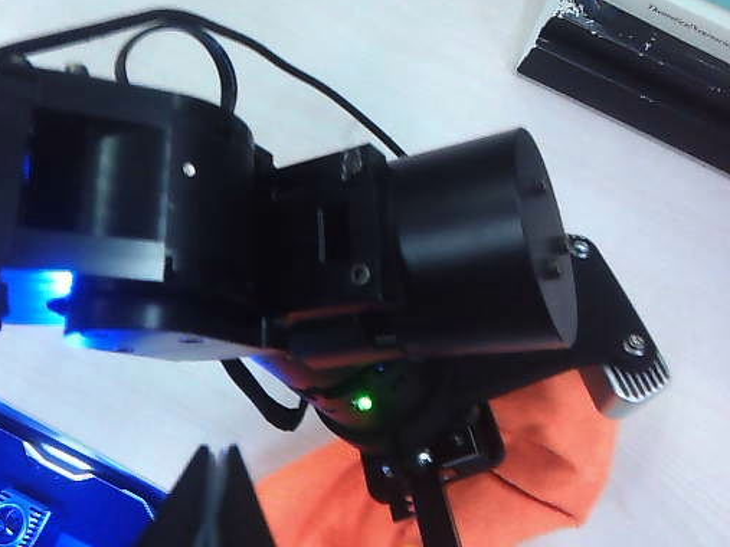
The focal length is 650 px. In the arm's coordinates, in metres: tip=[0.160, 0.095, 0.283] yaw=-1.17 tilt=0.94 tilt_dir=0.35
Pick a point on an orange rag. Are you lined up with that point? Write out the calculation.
Orange rag: pixel (546, 488)
Where the gripper would land if lowered straight down: (229, 464)
Gap right in the image ≈ 0.141 m
Gap up in the image ≈ -0.008 m
Image right, in the arm's axes = (cos(yaw), sin(yaw)) = (cos(-1.17), sin(-1.17)) = (0.390, -0.921)
Image up, in the arm's axes = (-sin(yaw), cos(yaw)) = (0.921, 0.390)
Move = gap right × image right + gap up × image up = 0.141 × (0.390, -0.921) + (-0.008) × (0.921, 0.390) = (0.048, -0.133) m
New position = tip + move = (0.160, 0.095) + (0.048, -0.133) = (0.208, -0.038) m
Distance to move = √(0.048² + (-0.133)²) = 0.141 m
Lined up (within 0.02 m)? 0.141 ≥ 0.02, so no
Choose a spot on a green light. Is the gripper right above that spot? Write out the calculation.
Green light: pixel (363, 403)
Where the gripper would land if lowered straight down: (229, 464)
Gap right in the image ≈ 0.048 m
Gap up in the image ≈ 0.020 m
Image right, in the arm's axes = (cos(yaw), sin(yaw)) = (cos(-1.17), sin(-1.17)) = (0.390, -0.921)
Image up, in the arm's axes = (-sin(yaw), cos(yaw)) = (0.921, 0.390)
Move = gap right × image right + gap up × image up = 0.048 × (0.390, -0.921) + 0.020 × (0.921, 0.390) = (0.037, -0.036) m
New position = tip + move = (0.160, 0.095) + (0.037, -0.036) = (0.197, 0.059) m
Distance to move = √(0.037² + (-0.036)²) = 0.052 m
Lined up (within 0.02 m)? 0.052 ≥ 0.02, so no
